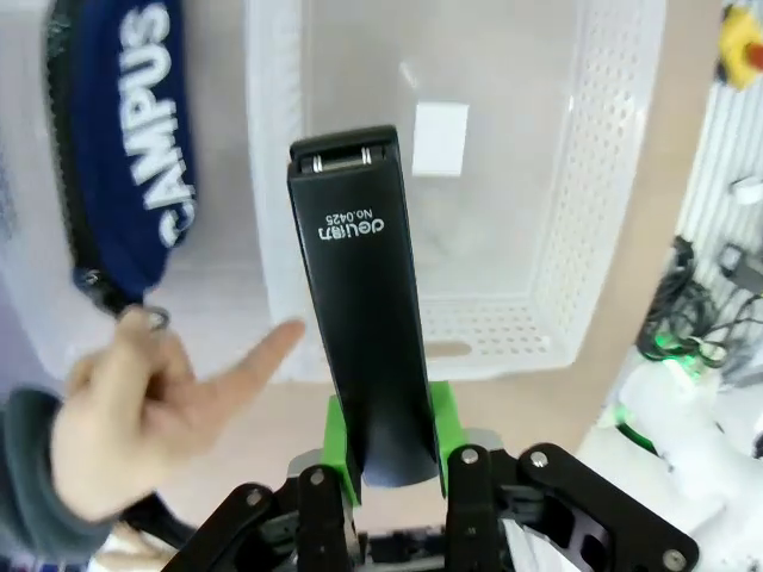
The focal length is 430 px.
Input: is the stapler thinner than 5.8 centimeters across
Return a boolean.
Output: true
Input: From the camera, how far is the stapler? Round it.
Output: 11 centimeters
